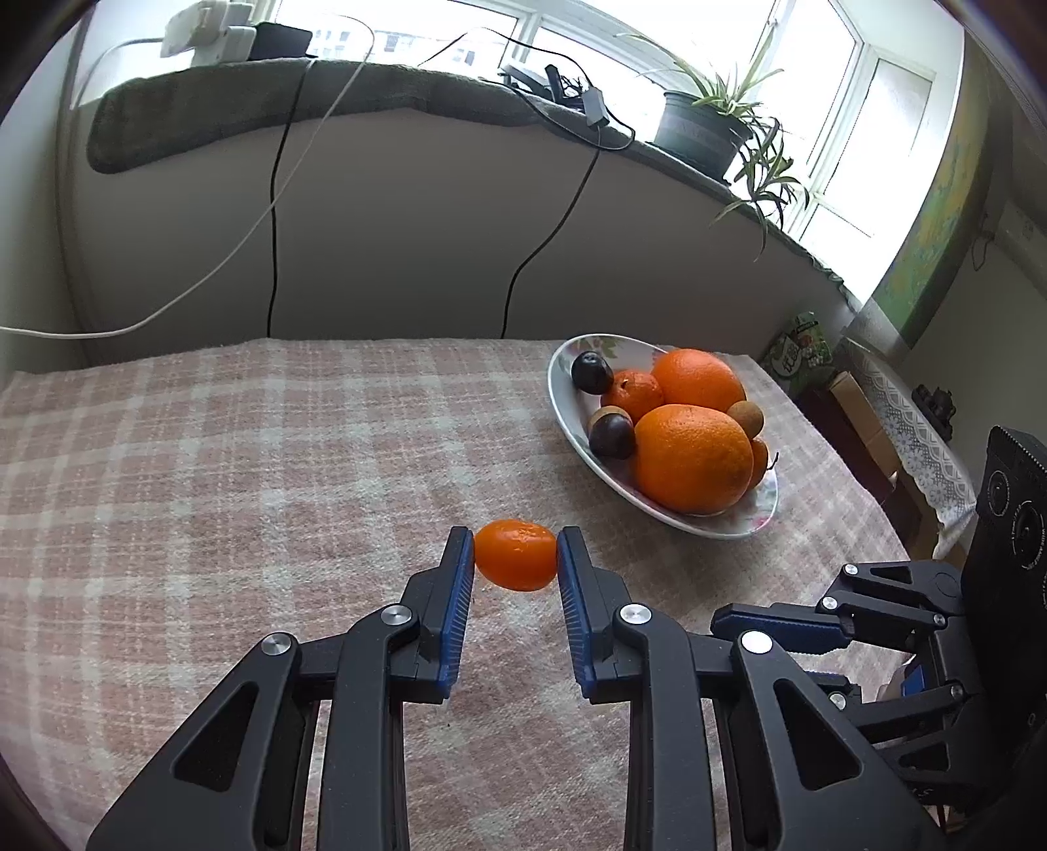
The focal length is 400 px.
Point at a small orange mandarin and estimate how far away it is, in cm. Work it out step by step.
Location: (515, 555)
Endpoints: (515, 519), (515, 591)
Apparent span = 591 - 519 = 72 px
Physical span ~ 2.3 cm
Distance = focal length * physical span / apparent span = 400 * 2.3 / 72 = 12.8 cm
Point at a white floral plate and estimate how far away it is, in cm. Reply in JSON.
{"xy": [661, 508], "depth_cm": 19.9}
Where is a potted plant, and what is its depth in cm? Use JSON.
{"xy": [704, 125], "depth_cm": 39.0}
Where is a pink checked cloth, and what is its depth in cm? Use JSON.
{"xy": [230, 472], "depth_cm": 15.7}
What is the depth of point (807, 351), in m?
0.68
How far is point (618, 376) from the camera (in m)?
0.25
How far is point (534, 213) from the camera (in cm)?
36.5
